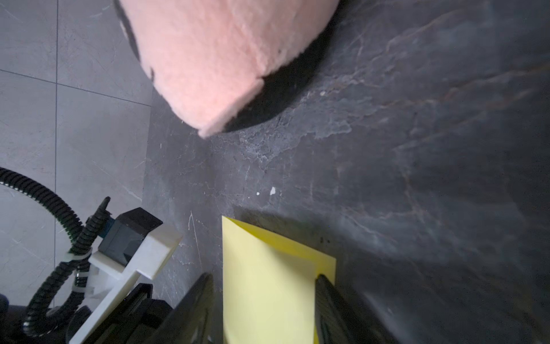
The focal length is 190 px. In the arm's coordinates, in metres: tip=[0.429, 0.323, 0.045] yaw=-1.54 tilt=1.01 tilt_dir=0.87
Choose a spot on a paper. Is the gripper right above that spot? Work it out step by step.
Paper: pixel (272, 268)
Spot straight below the gripper: (291, 271)
Offset right in the image ≈ -0.016 m
Offset up in the image ≈ -0.003 m
Image right, in the arm's axes = (cos(yaw), sin(yaw)) = (cos(-1.54), sin(-1.54)) = (0.031, -1.000)
Image up, in the arm's axes = (-sin(yaw), cos(yaw)) = (1.000, 0.031)
Move = offset right * image right + offset up * image up = -0.016 * (0.031, -1.000) + (-0.003) * (1.000, 0.031) = (-0.003, 0.016) m
Target = tip + move = (0.429, 0.323) + (-0.003, 0.016) = (0.426, 0.339) m
Length of the move = sqrt((-0.003)^2 + 0.016^2) = 0.016 m
Lined up (within 0.02 m)? 0.016 < 0.02, so yes
